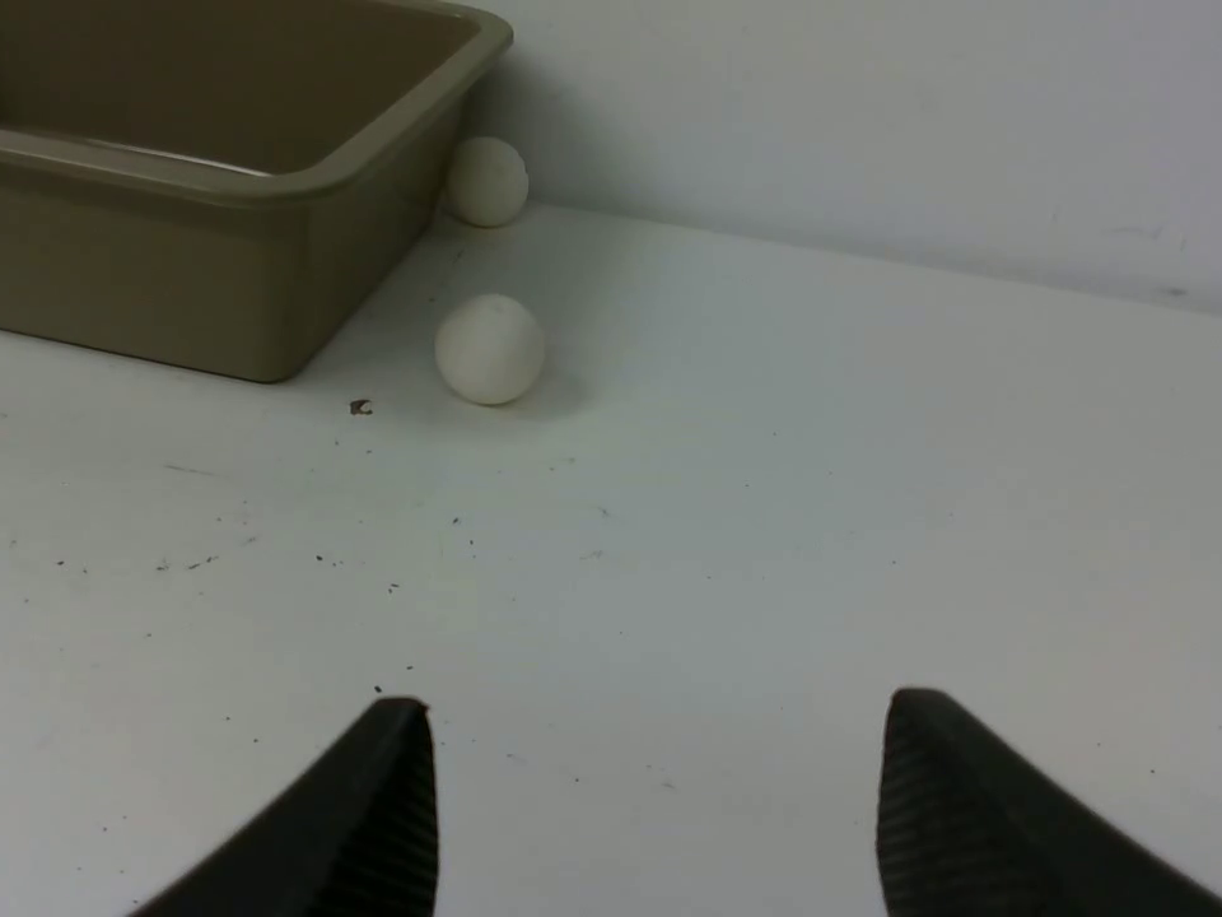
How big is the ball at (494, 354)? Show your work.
Real size: about 3.9 cm
Opposite edges: (451, 312), (529, 389)
Size in the image = sqrt((529 - 451)^2 + (389 - 312)^2) = 110 px
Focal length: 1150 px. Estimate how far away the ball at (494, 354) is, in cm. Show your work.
Depth = focal length * real size / size in the image = 1150 * 3.9 / 110 = 40.8 cm
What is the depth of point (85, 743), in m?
0.291
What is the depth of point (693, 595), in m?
0.360
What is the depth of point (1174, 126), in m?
0.525
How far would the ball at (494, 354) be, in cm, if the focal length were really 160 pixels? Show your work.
Depth = focal length * real size / size in the image = 160 * 3.9 / 110 = 5.7 cm
